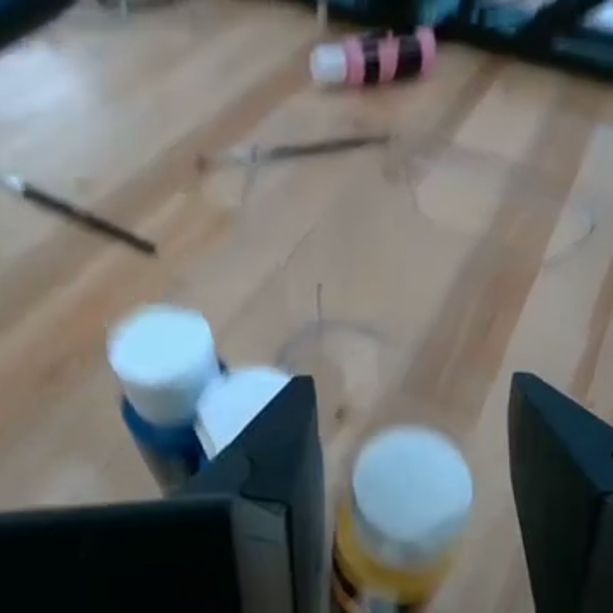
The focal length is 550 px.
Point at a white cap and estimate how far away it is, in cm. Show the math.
Position in the image: (160, 346)
Opposite edges: (122, 385), (214, 339)
Span in pixels = sqrt((214 - 122)^2 + (385 - 339)^2) = 103 px
Actual span ≈ 2.6 cm
Distance = focal length * actual span / span in pixels = 550 * 2.6 / 103 = 13.9 cm
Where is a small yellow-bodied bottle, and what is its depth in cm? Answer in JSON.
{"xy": [407, 503], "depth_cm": 12.3}
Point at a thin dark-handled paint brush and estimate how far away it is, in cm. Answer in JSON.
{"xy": [2, 179], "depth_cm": 35.1}
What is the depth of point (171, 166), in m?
0.369
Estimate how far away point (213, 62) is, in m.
0.469
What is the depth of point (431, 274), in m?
0.316
